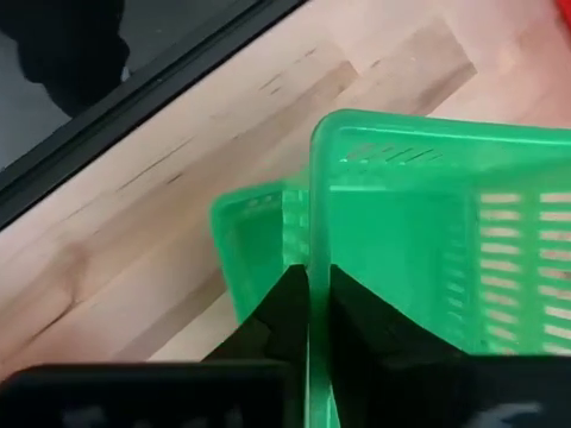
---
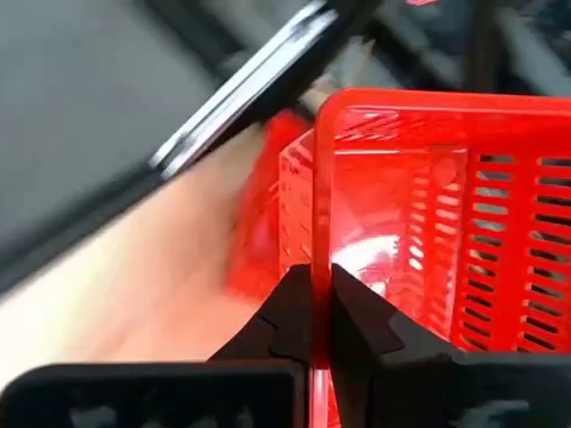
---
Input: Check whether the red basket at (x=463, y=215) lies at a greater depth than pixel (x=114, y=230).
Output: No
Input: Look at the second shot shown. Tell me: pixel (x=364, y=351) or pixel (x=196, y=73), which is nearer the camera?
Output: Pixel (x=364, y=351)
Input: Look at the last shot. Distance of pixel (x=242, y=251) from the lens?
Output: 231 millimeters
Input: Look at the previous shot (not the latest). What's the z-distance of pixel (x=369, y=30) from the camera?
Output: 228 millimeters
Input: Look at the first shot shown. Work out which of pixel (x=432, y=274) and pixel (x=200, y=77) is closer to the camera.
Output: Pixel (x=432, y=274)
